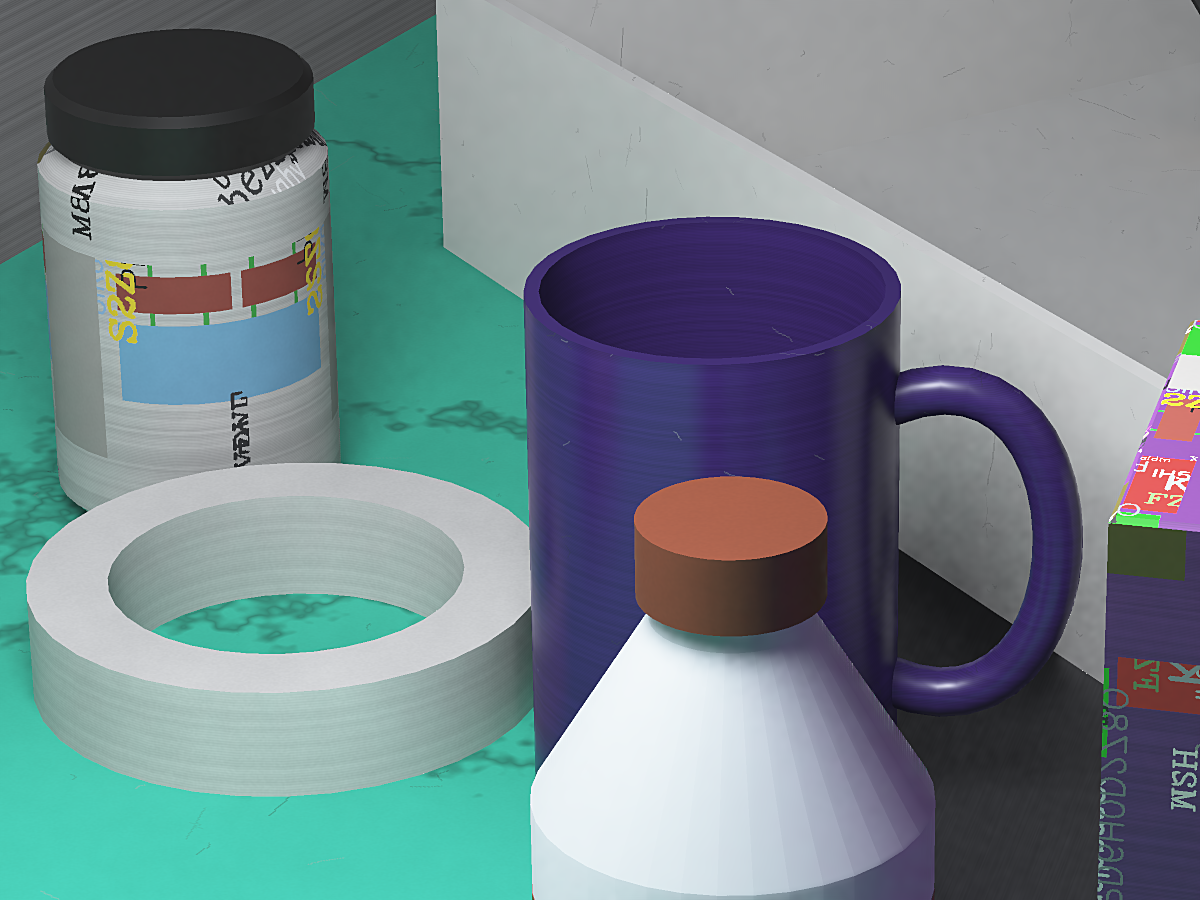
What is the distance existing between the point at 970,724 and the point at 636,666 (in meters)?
0.283

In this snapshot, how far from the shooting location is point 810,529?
773 millimetres

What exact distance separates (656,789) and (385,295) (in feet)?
1.661

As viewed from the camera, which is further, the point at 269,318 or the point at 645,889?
the point at 269,318

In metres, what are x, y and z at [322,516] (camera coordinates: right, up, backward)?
(-0.061, -0.015, -1.107)

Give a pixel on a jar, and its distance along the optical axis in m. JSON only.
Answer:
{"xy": [186, 261], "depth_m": 1.105}

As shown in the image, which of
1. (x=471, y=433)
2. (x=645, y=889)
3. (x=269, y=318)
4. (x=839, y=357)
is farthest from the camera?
(x=471, y=433)

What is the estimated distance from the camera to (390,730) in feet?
3.381

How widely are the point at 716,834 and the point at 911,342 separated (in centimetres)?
34.9

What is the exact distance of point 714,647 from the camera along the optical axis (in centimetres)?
77.3

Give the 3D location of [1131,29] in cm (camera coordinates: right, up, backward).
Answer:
(14.6, 11.6, -138.2)

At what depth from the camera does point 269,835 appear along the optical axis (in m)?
1.016

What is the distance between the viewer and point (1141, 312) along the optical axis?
1.241 meters

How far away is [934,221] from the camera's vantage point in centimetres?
129.7

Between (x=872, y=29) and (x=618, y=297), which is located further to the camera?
(x=872, y=29)

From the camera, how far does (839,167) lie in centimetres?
133.2

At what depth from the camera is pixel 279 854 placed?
1009 millimetres

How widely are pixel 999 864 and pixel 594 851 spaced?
0.779 feet
